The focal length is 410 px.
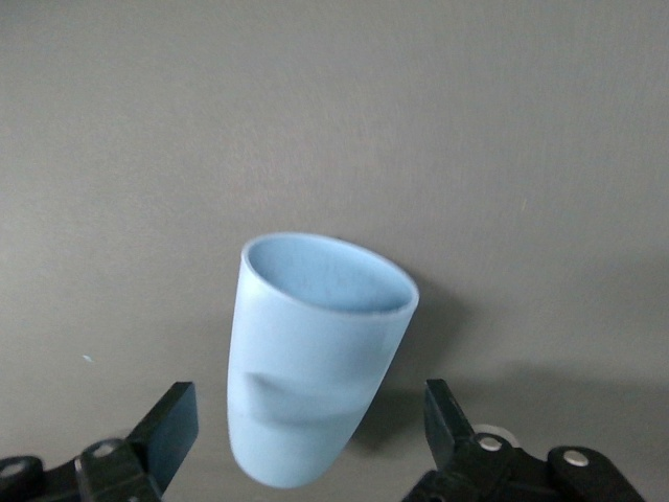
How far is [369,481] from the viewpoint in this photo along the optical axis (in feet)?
0.753

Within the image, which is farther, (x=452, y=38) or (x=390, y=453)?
(x=390, y=453)

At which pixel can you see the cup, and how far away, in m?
[315,356], 0.160 m

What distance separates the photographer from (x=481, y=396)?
198 millimetres

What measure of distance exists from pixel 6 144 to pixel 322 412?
1.162 feet

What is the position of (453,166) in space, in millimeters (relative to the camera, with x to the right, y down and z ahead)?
(55, -42, 191)

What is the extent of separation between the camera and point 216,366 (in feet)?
0.878

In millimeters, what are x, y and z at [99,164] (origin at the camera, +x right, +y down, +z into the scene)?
(-173, -66, 293)

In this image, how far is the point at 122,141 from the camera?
28.1 cm

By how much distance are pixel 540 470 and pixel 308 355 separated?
3.43 inches

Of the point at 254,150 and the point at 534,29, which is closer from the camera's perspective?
the point at 534,29

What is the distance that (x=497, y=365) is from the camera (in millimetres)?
193

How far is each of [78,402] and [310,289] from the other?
258mm

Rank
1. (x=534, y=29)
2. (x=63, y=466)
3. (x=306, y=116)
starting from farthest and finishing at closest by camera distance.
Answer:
(x=306, y=116), (x=534, y=29), (x=63, y=466)

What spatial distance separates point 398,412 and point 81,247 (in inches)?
10.52

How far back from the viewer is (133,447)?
112 millimetres

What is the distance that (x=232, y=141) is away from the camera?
24.2 centimetres

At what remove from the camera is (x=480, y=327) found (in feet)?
0.639
